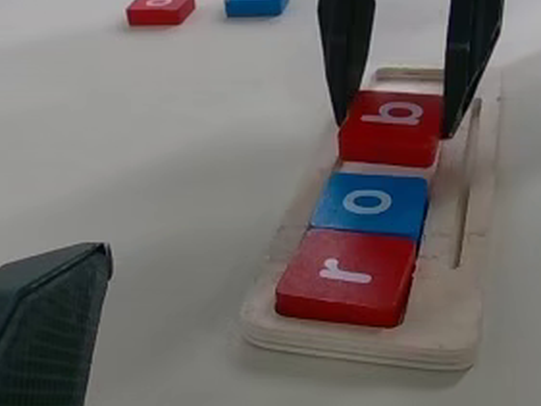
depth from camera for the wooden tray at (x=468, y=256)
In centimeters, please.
approximately 21.0 centimeters
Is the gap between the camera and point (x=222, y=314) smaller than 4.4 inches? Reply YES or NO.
NO
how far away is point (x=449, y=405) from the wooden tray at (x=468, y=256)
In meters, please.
approximately 0.050 meters
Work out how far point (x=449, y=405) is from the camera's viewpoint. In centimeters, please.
approximately 17.4 centimeters
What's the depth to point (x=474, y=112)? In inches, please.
approximately 11.2 inches
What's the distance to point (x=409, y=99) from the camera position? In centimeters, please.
approximately 27.4 centimeters
